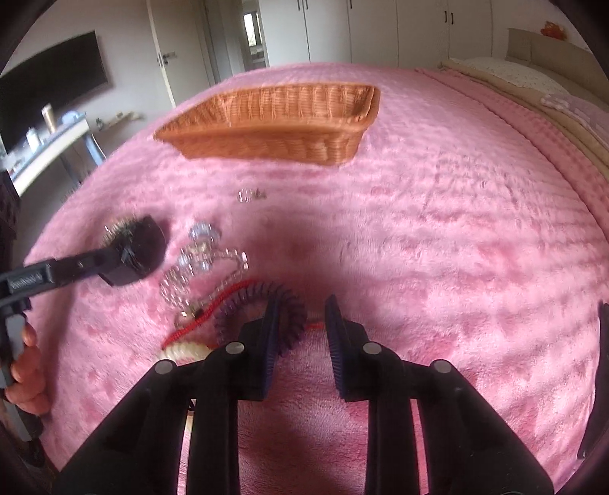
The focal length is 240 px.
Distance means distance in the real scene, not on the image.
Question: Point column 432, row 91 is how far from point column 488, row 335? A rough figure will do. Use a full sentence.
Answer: The distance of point column 488, row 335 from point column 432, row 91 is about 30 inches.

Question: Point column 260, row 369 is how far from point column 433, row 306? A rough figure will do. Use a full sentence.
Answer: The distance of point column 433, row 306 from point column 260, row 369 is about 4 inches.

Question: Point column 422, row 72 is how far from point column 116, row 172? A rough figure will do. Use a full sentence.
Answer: The distance of point column 116, row 172 from point column 422, row 72 is about 54 inches.

